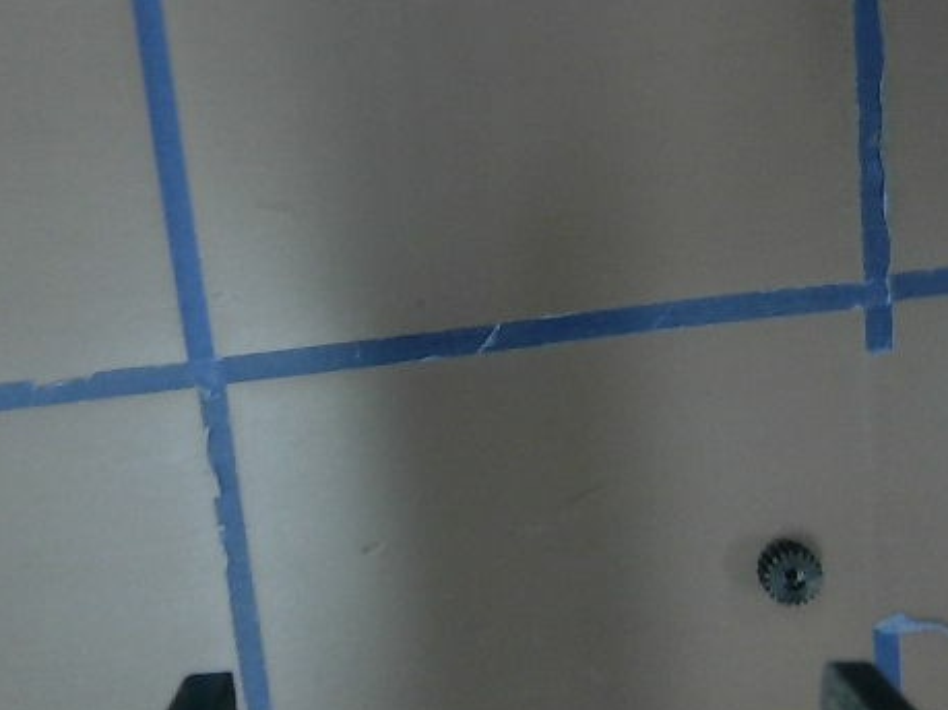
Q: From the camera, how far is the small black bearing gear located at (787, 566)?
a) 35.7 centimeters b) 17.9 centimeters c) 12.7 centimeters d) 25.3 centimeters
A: a) 35.7 centimeters
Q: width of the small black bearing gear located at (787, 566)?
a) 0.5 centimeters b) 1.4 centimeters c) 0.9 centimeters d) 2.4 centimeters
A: d) 2.4 centimeters
